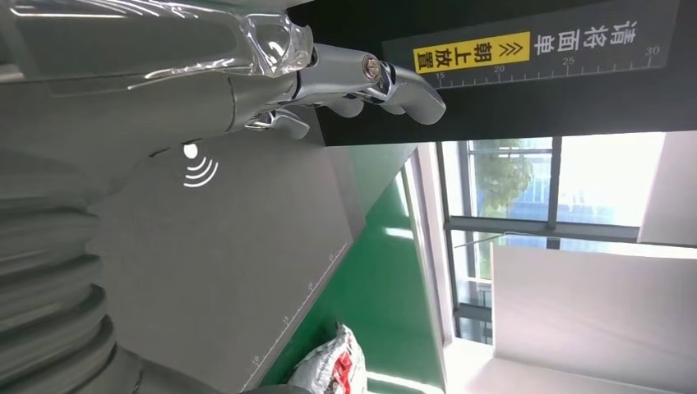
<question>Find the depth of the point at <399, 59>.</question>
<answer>I'd say 342 millimetres.</answer>
